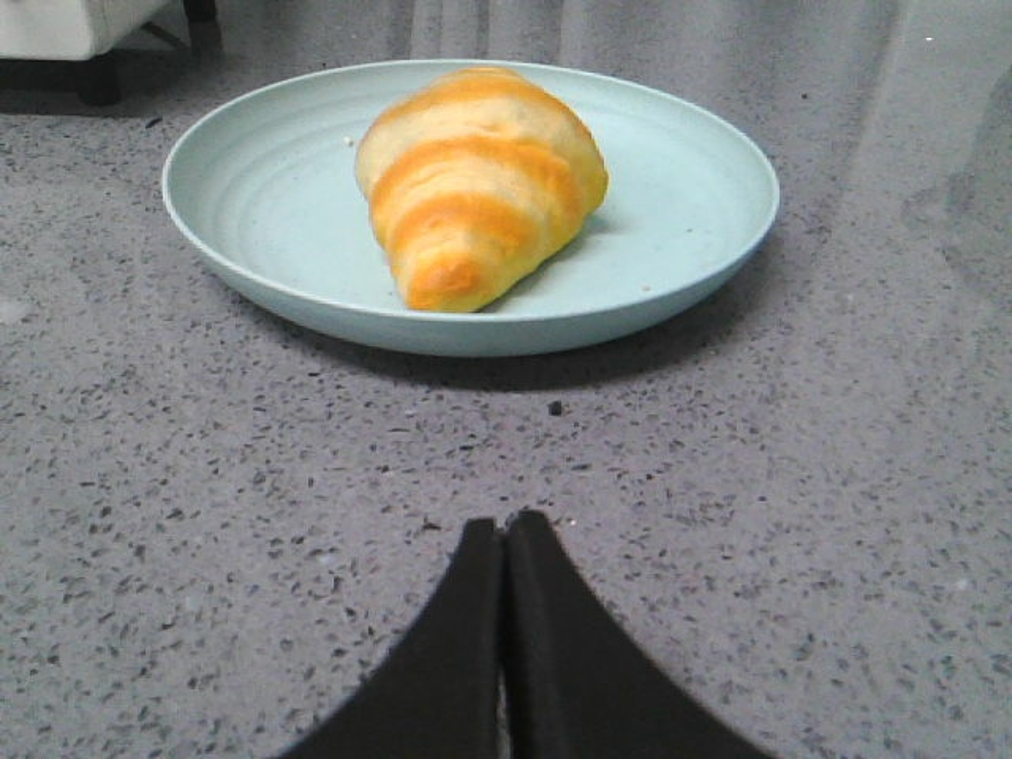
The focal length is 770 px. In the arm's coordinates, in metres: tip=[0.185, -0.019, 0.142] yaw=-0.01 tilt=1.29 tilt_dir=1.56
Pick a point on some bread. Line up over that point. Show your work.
Bread: pixel (479, 173)
Where the gripper would land: (517, 705)
Gap right in the picture ≈ -0.007 m
Gap up in the picture ≈ 0.142 m
Picture right, in the arm's axes = (cos(yaw), sin(yaw)) = (cos(-0.01), sin(-0.01)) = (1.000, -0.010)
Picture up, in the arm's axes = (-sin(yaw), cos(yaw)) = (0.010, 1.000)
Move = gap right * picture right + gap up * picture up = -0.007 * (1.000, -0.010) + 0.142 * (0.010, 1.000) = (-0.006, 0.142) m
Goal = tip + move = (0.185, -0.019) + (-0.006, 0.142) = (0.179, 0.123) m
Distance to move = sqrt((-0.006)^2 + 0.142^2) = 0.142 m
Lined up before the move (within 0.02 m)? 0.142 >= 0.02, so no
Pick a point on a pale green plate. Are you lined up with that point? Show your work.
Pale green plate: pixel (258, 181)
Where the gripper would land: (517, 705)
Gap right in the picture ≈ -0.090 m
Gap up in the picture ≈ 0.195 m
Picture right, in the arm's axes = (cos(yaw), sin(yaw)) = (cos(-0.01), sin(-0.01)) = (1.000, -0.010)
Picture up, in the arm's axes = (-sin(yaw), cos(yaw)) = (0.010, 1.000)
Move = gap right * picture right + gap up * picture up = -0.090 * (1.000, -0.010) + 0.195 * (0.010, 1.000) = (-0.088, 0.196) m
Goal = tip + move = (0.185, -0.019) + (-0.088, 0.196) = (0.097, 0.177) m
Distance to move = sqrt((-0.088)^2 + 0.196^2) = 0.215 m
Lined up (within 0.02 m)? 0.215 >= 0.02, so no
